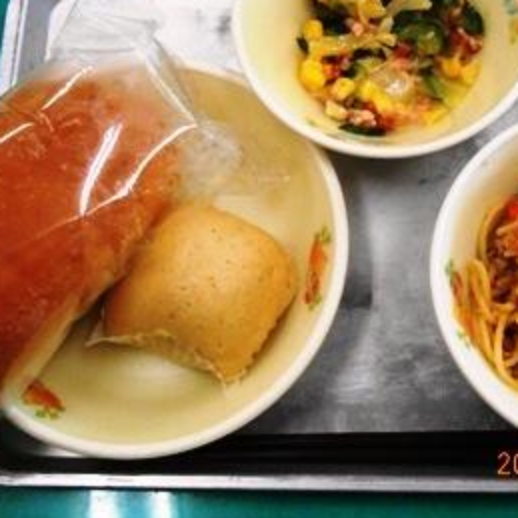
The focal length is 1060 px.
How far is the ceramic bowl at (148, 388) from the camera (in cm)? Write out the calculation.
Opposite edges: (242, 82), (45, 442)
Actual size ≈ 17.0 cm
Size in the image = √((242 − 45)² + (442 − 82)²) = 410 px
Depth = focal length × actual size / size in the image = 1060 × 17.0 / 410 = 44.0 cm
